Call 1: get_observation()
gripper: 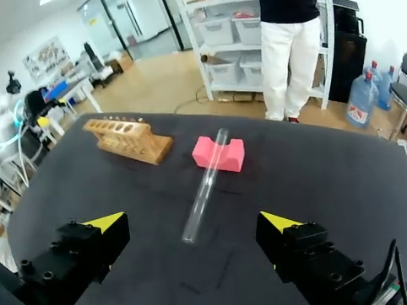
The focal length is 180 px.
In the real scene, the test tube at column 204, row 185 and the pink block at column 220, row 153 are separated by 0.062 metres, point to point.
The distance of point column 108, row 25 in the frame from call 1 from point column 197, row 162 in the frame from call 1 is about 4.880 metres.
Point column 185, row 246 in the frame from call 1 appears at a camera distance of 0.240 metres.
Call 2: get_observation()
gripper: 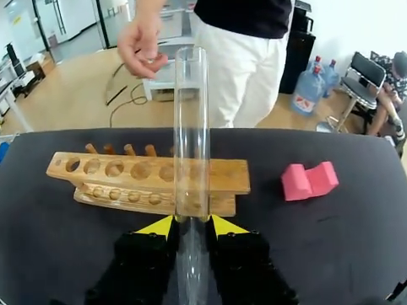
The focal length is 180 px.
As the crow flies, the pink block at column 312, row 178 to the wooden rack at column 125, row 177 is 0.257 metres.
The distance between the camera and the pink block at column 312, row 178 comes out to 0.236 metres.
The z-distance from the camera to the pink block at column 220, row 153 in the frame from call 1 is 0.313 metres.
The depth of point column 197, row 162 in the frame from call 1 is 0.321 metres.
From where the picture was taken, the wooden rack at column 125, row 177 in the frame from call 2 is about 0.162 metres away.
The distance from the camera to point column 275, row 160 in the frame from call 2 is 0.282 metres.
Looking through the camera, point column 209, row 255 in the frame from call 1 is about 0.224 metres away.
